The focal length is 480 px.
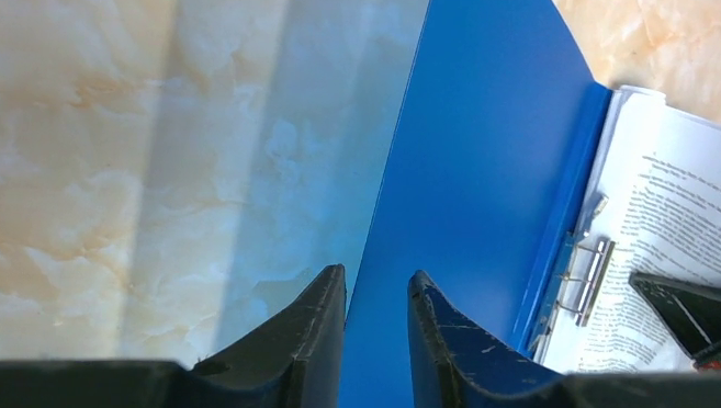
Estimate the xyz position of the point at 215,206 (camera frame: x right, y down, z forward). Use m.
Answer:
(-0.062, 0.001, 0.204)

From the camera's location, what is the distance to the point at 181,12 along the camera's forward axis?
0.177 meters

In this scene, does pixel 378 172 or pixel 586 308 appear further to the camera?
pixel 586 308

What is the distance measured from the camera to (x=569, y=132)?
12.77 inches

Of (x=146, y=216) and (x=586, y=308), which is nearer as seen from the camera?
(x=146, y=216)

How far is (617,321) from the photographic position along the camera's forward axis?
0.386 metres

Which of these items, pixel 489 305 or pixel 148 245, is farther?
pixel 489 305

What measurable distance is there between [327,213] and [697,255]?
31.6 cm

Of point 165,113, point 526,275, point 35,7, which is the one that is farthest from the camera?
point 526,275

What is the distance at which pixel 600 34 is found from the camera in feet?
1.020

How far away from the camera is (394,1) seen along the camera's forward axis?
0.222 metres

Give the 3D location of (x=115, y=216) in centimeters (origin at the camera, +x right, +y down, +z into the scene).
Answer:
(-9.4, 0.5, 18.4)

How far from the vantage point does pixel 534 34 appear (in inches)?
10.71

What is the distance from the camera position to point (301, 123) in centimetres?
21.5

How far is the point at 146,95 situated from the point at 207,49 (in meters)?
0.029

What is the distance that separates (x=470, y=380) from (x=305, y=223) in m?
0.171

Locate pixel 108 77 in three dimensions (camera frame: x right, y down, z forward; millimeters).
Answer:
(-89, -45, 171)

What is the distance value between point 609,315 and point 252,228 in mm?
310

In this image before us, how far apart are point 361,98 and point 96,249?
5.14 inches

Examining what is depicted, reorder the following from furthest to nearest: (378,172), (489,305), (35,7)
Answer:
(489,305)
(378,172)
(35,7)

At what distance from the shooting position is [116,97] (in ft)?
0.570

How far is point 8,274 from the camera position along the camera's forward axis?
17.0 centimetres

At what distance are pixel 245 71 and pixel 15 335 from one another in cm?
13.2
